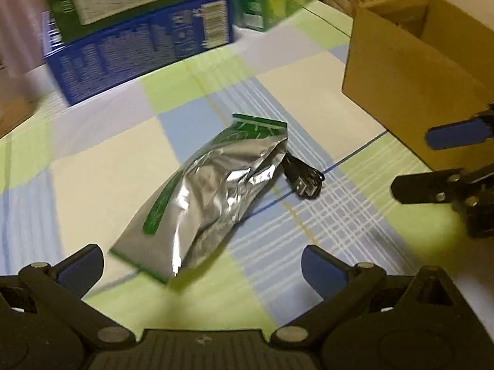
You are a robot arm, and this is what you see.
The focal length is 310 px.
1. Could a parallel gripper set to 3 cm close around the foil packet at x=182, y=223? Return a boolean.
False
